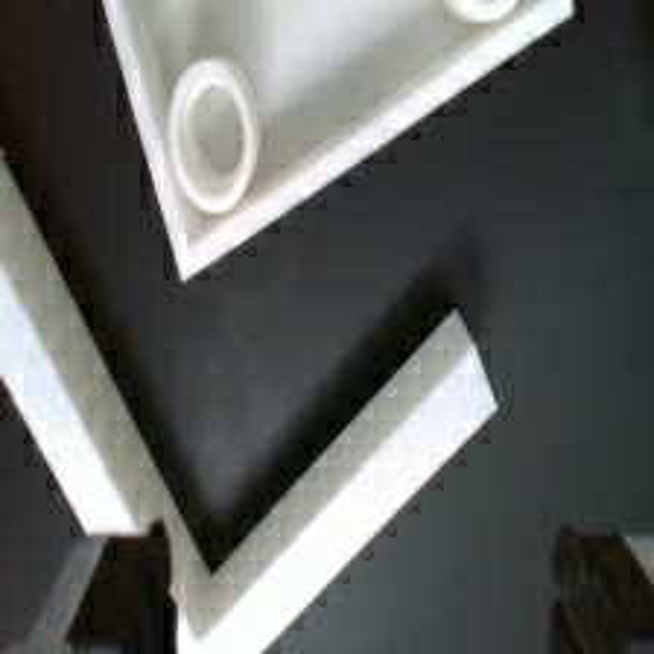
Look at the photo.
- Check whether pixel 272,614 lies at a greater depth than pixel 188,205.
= yes
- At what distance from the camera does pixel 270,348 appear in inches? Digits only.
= 9
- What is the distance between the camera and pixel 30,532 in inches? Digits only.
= 9
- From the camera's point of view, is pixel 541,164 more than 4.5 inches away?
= yes
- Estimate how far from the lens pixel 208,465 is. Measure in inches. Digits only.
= 9
